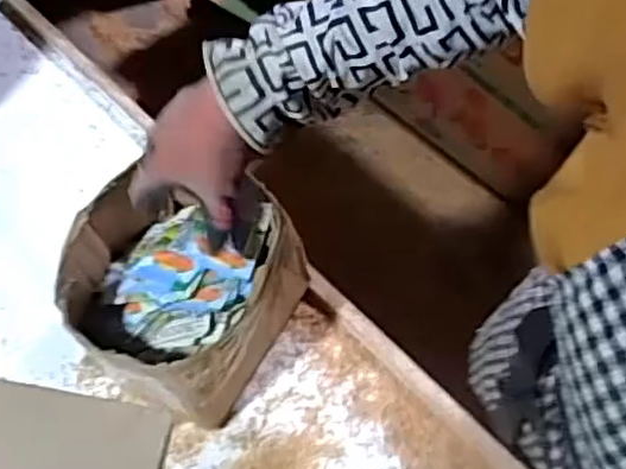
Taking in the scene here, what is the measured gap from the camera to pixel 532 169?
1463 mm

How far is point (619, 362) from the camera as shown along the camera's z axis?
303 mm

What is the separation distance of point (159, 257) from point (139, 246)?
30 millimetres

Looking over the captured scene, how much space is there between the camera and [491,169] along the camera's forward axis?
145.7 centimetres

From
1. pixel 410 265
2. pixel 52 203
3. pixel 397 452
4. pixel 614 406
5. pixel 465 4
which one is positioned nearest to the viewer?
pixel 614 406

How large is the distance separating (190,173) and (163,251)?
15.4 cm

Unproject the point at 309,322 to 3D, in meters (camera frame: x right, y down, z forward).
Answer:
(-0.003, 0.081, 0.690)

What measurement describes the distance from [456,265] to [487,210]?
14.1cm

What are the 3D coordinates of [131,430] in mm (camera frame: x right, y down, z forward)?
(-155, 168, 644)

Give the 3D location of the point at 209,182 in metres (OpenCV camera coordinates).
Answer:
(-0.071, -0.036, 0.518)

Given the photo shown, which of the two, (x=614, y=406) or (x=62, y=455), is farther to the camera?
(x=62, y=455)

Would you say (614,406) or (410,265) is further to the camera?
(410,265)

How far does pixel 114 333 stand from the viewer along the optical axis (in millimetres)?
617

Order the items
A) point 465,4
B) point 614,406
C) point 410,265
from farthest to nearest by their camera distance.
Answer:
1. point 410,265
2. point 465,4
3. point 614,406

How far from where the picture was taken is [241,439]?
635mm

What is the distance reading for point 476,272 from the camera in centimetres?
138.4

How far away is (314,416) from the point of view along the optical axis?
647 millimetres

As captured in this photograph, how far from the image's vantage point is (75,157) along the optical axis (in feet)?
2.616

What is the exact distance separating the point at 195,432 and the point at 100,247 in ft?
0.587

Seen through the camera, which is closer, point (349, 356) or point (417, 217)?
point (349, 356)

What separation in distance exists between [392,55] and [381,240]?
0.922 m

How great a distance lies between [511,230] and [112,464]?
99.8 cm

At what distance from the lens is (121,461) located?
63.3 centimetres
